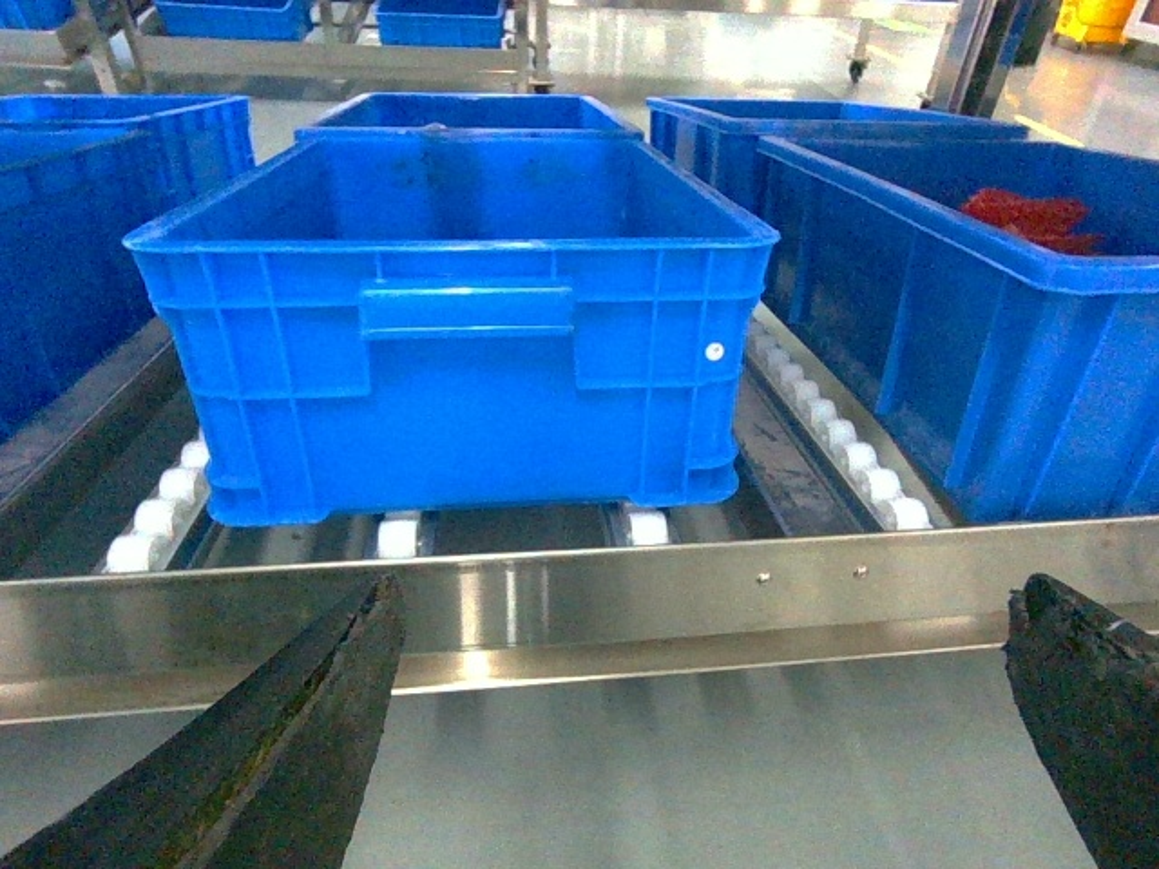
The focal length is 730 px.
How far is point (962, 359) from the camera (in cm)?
44.9
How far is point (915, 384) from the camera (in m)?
0.511
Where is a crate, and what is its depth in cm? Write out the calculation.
Pixel: (468, 321)
Edge pixels: (175, 336), (752, 308)
Span in pixels = √((752 - 175)² + (336 - 308)²) = 578 px
Physical span ≈ 29.1 cm
Distance from the camera = focal length × physical span / span in pixels = 730 × 29.1 / 578 = 36.8 cm
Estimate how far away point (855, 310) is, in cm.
60.1
